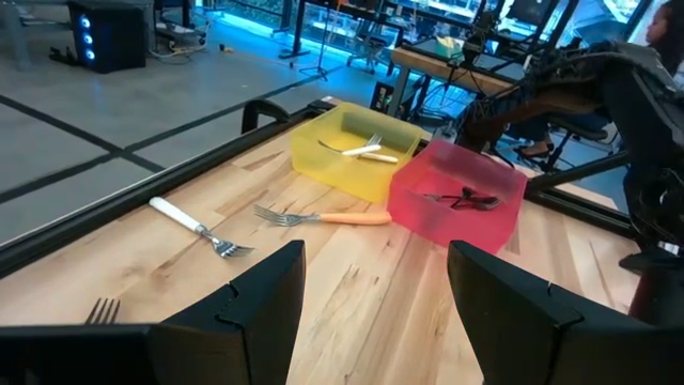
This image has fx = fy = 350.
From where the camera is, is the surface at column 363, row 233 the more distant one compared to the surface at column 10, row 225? No
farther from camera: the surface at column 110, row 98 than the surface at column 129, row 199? Yes
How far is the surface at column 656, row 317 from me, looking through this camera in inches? 8.6
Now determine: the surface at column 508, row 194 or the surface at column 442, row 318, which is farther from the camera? surface at column 508, row 194
